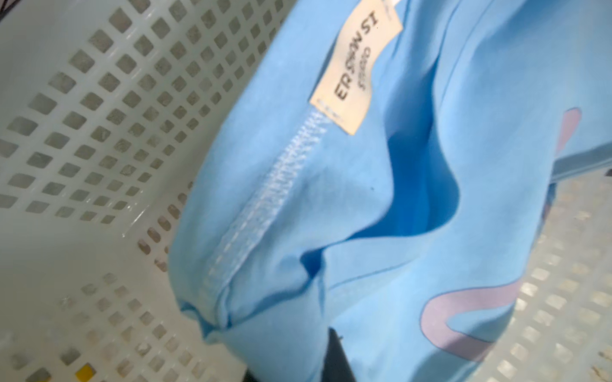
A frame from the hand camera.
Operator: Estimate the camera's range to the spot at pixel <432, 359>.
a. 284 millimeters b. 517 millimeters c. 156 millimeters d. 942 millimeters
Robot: c.
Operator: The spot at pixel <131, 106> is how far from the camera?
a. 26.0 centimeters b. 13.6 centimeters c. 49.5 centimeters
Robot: b.
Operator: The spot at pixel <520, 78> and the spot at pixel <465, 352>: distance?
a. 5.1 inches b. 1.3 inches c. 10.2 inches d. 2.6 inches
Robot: a.
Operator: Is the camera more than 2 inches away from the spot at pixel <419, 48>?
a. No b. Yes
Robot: b.
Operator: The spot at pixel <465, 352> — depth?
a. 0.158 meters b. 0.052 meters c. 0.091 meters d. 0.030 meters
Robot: a.
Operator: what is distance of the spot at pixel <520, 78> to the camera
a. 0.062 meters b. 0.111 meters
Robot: b.
